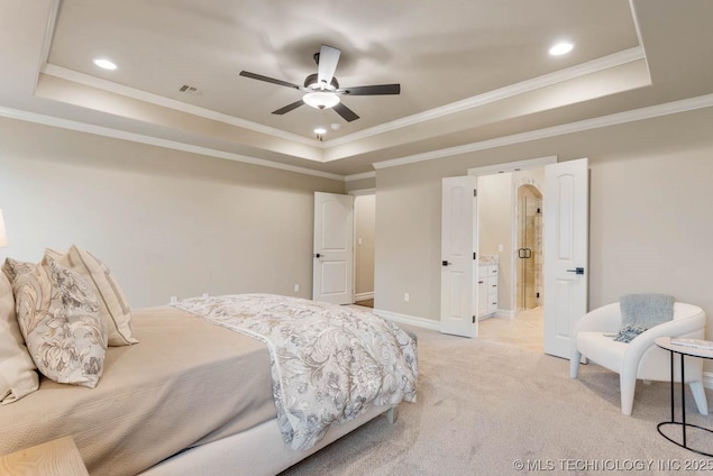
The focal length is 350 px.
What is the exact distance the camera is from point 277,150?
16.5 feet

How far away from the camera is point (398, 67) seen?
124 inches

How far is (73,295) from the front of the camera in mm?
1428

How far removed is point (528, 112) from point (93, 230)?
4.87m

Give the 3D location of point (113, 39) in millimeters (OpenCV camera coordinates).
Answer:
(-1921, -1570, 2762)

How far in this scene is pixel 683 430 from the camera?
2.09 meters

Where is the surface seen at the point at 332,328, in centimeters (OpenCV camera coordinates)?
(-13, 51, 197)

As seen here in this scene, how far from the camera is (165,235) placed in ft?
14.7

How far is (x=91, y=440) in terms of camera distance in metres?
1.15

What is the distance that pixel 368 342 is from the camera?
2069 millimetres

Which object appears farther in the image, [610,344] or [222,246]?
[222,246]

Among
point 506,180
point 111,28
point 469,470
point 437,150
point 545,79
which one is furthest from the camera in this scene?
point 506,180

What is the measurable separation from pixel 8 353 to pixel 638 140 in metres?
4.68

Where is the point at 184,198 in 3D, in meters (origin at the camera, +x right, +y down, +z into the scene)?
(-2.30, -0.53, 4.67)

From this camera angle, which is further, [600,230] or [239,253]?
[239,253]

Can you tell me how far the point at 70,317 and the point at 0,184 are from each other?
3.35m

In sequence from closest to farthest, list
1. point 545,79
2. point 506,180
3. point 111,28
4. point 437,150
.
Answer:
point 111,28
point 545,79
point 437,150
point 506,180

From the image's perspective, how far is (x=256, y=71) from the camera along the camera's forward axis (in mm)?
3231

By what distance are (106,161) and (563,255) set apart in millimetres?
5256

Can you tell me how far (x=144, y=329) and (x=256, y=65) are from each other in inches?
94.2

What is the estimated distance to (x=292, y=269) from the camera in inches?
231

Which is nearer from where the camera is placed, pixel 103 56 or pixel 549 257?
pixel 103 56

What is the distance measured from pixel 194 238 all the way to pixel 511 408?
4.18 metres
